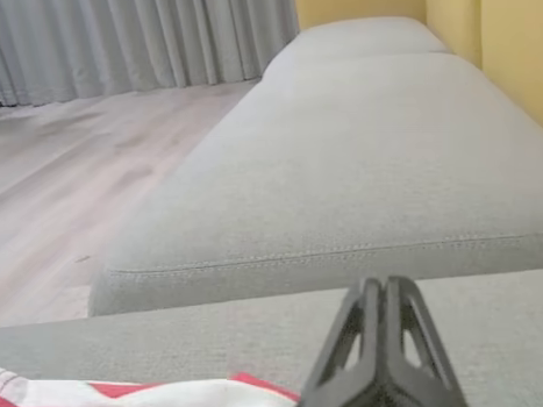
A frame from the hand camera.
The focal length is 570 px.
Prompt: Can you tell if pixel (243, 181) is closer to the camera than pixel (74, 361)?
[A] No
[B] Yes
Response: A

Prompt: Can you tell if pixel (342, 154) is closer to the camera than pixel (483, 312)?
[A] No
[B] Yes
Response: A

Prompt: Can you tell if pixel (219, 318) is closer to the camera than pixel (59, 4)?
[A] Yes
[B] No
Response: A

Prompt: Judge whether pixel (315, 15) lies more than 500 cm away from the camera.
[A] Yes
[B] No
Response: B

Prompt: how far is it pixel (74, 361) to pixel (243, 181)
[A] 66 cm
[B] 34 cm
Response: B

